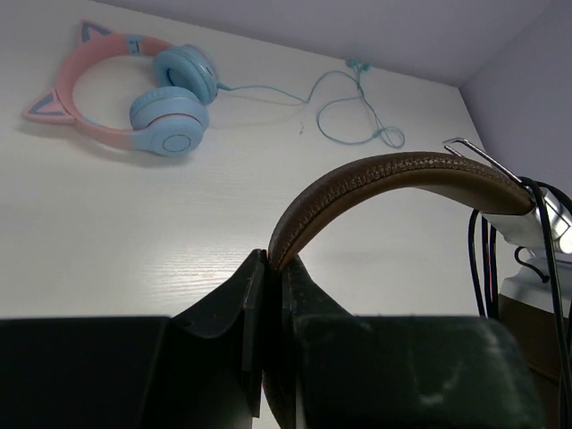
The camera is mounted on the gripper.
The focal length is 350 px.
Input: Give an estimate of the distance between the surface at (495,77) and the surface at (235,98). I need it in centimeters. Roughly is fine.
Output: Approx. 58 centimeters
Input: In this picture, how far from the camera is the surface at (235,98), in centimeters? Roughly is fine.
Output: Approx. 53 centimeters
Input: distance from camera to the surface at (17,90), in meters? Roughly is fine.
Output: Approx. 0.40 meters
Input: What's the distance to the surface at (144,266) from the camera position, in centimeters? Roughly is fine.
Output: Approx. 38 centimeters
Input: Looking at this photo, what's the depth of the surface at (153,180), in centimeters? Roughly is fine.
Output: Approx. 43 centimeters
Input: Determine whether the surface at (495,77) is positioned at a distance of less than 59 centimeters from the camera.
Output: Nope
